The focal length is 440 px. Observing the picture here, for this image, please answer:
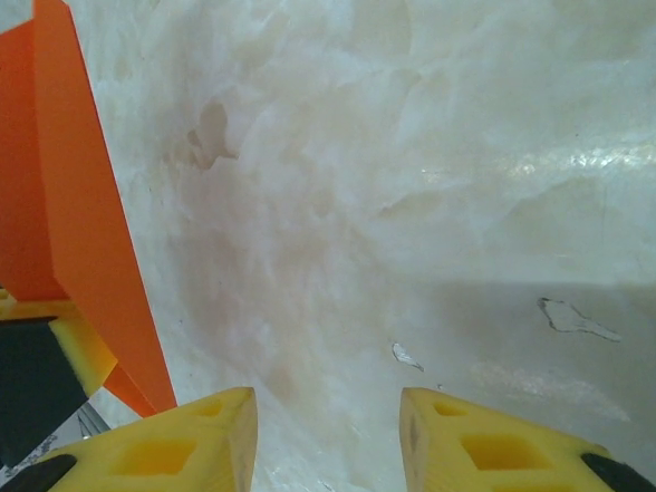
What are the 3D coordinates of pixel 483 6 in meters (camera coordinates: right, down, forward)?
(0.034, -0.053, 0.096)

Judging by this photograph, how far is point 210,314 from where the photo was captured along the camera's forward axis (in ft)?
0.773

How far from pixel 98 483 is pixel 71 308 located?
0.131 m

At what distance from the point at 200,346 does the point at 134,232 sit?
0.104 metres

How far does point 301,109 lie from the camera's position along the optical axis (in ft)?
0.484

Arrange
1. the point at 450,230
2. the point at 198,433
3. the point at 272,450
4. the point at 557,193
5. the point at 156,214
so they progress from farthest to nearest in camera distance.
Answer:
the point at 156,214, the point at 272,450, the point at 450,230, the point at 557,193, the point at 198,433

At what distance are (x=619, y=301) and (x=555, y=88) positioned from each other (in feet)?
0.148

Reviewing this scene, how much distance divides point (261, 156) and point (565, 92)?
0.364ft

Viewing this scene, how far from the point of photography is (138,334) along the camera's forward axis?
0.597 ft

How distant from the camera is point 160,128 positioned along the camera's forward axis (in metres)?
0.237

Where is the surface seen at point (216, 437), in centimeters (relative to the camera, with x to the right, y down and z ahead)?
(-1.8, 3.0, 6.9)

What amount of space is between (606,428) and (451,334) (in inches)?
1.58

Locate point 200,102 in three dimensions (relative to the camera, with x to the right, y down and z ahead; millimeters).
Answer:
(-58, -65, 198)

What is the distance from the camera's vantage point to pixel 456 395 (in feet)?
0.405

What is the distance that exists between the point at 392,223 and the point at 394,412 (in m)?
0.063

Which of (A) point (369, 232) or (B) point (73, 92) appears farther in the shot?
(B) point (73, 92)

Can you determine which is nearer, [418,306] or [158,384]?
[418,306]

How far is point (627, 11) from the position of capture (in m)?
0.077

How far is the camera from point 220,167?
0.196 meters

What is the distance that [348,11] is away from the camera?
124mm

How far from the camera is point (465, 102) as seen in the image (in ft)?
0.340

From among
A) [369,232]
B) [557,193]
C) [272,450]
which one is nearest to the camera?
[557,193]

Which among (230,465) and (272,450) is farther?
(272,450)
